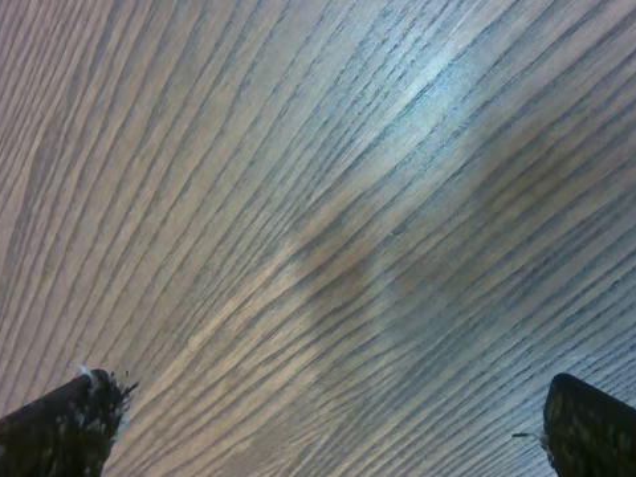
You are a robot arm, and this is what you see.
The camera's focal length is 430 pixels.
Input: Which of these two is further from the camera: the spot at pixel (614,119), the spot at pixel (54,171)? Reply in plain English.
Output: Of the spot at pixel (614,119) and the spot at pixel (54,171), the more remote from the camera is the spot at pixel (54,171).
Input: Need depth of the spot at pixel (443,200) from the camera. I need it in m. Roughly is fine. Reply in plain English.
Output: From the viewpoint of this photo, the spot at pixel (443,200) is 0.15m away.
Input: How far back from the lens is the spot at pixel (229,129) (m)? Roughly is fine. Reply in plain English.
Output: From the look of it, the spot at pixel (229,129) is 0.17m from the camera.
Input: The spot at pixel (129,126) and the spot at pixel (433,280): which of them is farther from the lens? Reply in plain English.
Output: Of the spot at pixel (129,126) and the spot at pixel (433,280), the one sitting further away is the spot at pixel (129,126).
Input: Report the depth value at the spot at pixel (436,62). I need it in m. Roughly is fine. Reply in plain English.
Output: Measured from the camera, the spot at pixel (436,62) is 0.14m away.
